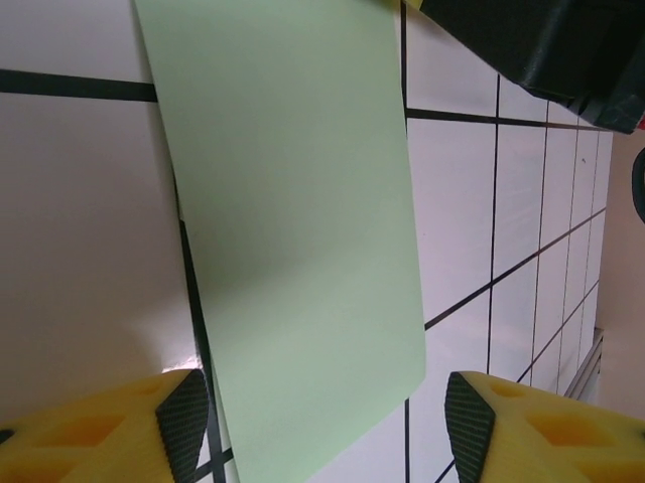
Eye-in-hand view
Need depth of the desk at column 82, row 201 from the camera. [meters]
0.082
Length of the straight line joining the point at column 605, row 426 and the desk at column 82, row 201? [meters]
0.105
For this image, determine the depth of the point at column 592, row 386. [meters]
0.597
